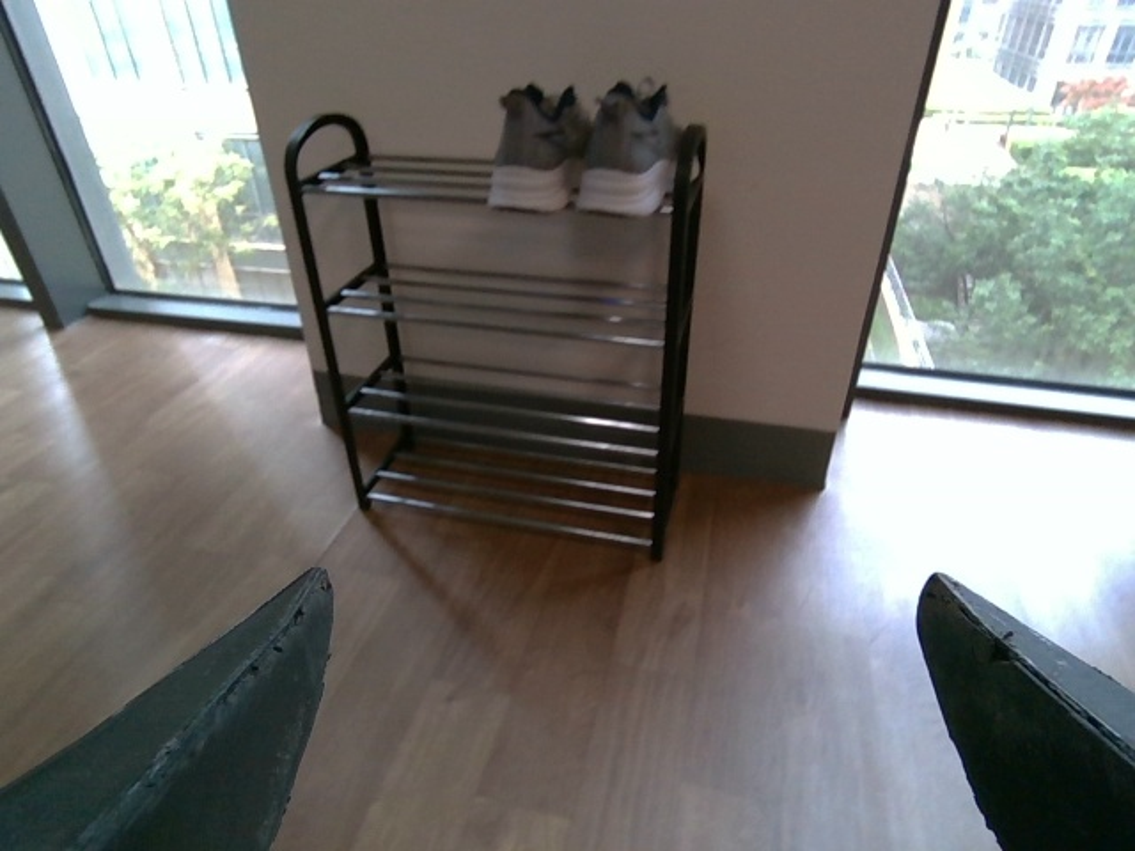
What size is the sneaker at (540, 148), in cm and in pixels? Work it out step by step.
True size ~ 12.5 cm
Edges: (533, 209), (547, 97)
Apparent size = sqrt((547 - 533)**2 + (209 - 97)**2) = 113 px
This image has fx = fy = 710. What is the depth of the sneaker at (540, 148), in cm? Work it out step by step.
Depth = focal length * true size / apparent size = 710 * 12.5 / 113 = 78.5 cm
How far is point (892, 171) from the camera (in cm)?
90.9
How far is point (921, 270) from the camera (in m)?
1.359
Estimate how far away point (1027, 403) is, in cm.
136.7
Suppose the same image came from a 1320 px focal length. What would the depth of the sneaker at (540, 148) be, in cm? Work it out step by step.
Depth = focal length * true size / apparent size = 1320 * 12.5 / 113 = 146.0 cm
